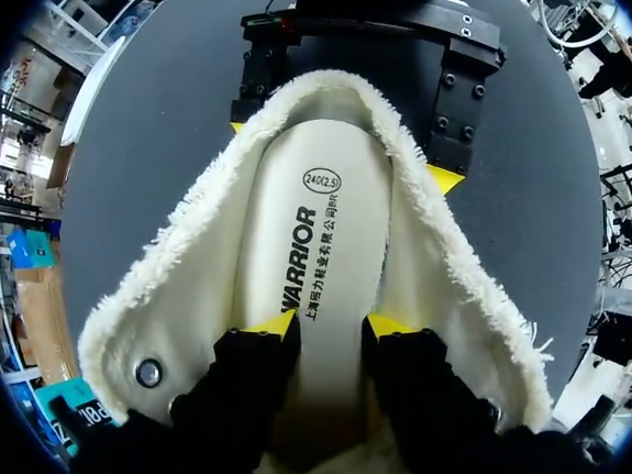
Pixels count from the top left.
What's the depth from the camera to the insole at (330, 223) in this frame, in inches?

About 4.1 in.

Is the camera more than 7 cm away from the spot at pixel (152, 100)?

Yep.

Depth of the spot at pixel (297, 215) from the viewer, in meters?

About 0.105 m.

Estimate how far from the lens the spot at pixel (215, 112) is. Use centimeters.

About 14.1 cm.

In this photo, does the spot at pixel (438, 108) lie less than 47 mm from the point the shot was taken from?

Nope.

